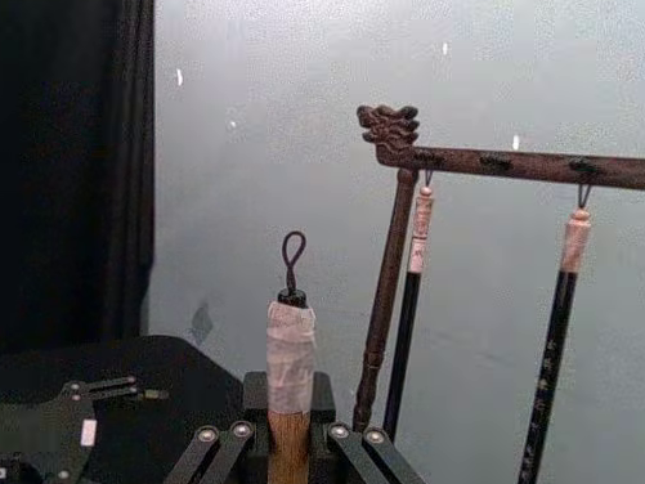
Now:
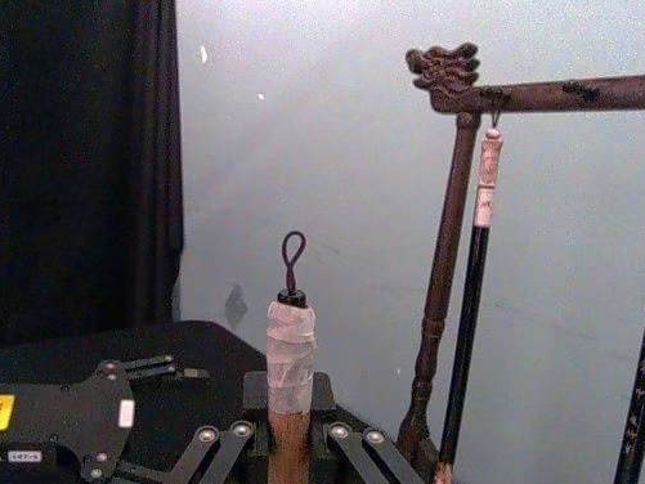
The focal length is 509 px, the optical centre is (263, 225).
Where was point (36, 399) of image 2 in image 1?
[3, 418]
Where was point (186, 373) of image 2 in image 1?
[146, 394]
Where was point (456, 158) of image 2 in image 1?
[396, 209]
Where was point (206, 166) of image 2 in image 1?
[178, 185]
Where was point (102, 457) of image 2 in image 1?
[64, 474]
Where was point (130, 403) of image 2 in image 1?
[92, 423]
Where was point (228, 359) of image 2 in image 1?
[192, 375]
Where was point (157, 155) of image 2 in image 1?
[131, 171]
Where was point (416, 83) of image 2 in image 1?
[365, 136]
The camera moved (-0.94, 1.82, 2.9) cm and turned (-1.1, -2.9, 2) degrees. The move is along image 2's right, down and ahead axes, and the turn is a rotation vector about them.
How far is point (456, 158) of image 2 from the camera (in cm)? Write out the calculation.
In image 1: (396, 209)
Lens distortion: small
Corrected for the turn = (396, 209) rotated by (1.1, 2.9, -2) degrees = (423, 194)
Shift in y = 194 − 158 = 36 px
Pixels from centre = 194 − 225 = -31 px
Depth = (focal length × move down − pixels from centre × move ahead) / shift = (509 × 1.82 − (-31) × 2.9) / 36 = (926.38 − (-89.9)) / 36 = 1016.28 / 36 = 28.2 cm
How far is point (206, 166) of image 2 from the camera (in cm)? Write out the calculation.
In image 1: (178, 185)
Lens distortion: small
Corrected for the turn = (178, 185) rotated by (1.1, 2.9, -2) degrees = (203, 178)
Shift in y = 178 − 166 = 12 px
Pixels from centre = 178 − 225 = -47 px
Depth = (focal length × move down − pixels from centre × move ahead) / shift = (509 × 1.82 − (-47) × 2.9) / 12 = (926.38 − (-136.3)) / 12 = 1062.68 / 12 = 88.6 cm
